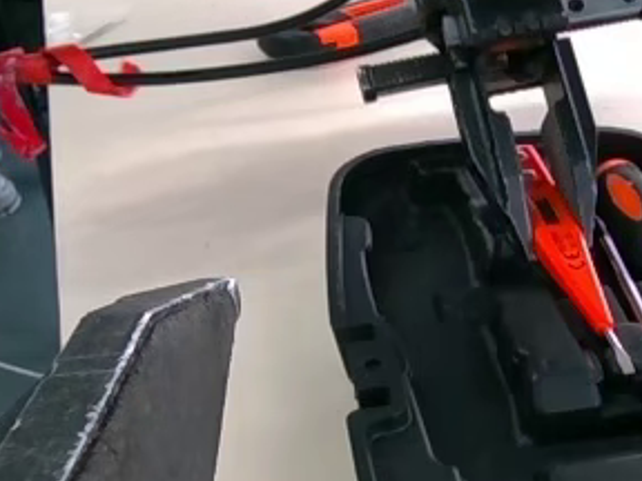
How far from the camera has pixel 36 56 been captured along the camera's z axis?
35.1 centimetres

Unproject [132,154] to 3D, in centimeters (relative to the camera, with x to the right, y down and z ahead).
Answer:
(-8.1, -3.7, 40.3)

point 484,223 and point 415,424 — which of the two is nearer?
point 415,424

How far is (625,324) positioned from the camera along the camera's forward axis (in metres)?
0.259

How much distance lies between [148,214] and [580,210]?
0.174 metres

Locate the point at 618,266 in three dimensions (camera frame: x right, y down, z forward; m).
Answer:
(0.098, 0.008, 0.278)

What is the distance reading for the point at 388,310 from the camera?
0.289m

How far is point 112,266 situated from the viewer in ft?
1.116

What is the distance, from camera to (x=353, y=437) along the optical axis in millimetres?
233

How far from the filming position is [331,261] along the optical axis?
0.286m

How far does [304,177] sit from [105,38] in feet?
0.600

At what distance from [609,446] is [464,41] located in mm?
136

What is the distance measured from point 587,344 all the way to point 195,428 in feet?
0.641

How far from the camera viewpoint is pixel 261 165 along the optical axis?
38.8cm

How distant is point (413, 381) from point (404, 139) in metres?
0.160

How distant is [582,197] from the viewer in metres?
0.290

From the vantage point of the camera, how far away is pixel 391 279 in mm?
303

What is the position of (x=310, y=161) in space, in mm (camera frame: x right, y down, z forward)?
(-3, -34, 386)

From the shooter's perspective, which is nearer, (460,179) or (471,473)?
(471,473)

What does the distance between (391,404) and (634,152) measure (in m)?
0.159
